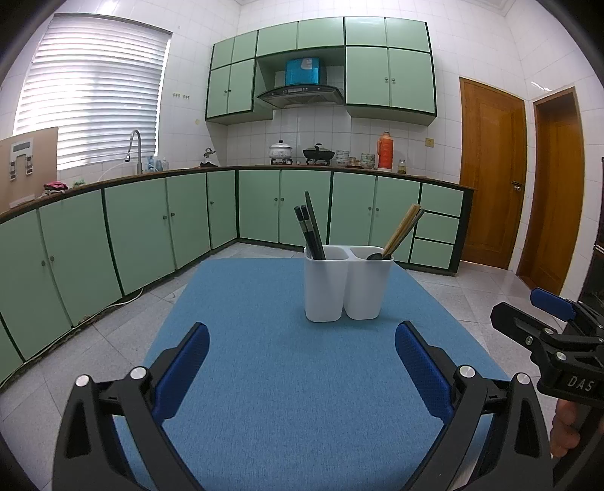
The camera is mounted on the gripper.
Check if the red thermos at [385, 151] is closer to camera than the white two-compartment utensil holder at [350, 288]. No.
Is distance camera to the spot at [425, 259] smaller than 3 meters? Yes.
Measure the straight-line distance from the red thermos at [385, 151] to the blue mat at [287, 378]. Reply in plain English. I get 1.83 meters.
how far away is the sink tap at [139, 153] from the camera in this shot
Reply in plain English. 1.38 meters, roughly.
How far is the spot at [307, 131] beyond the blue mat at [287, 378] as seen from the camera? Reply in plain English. Depth difference is 1.95 meters.
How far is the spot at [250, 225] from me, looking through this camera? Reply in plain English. Around 2.25 meters.
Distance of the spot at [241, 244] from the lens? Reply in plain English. Maybe 2.31 meters.
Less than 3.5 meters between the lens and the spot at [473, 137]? Yes.
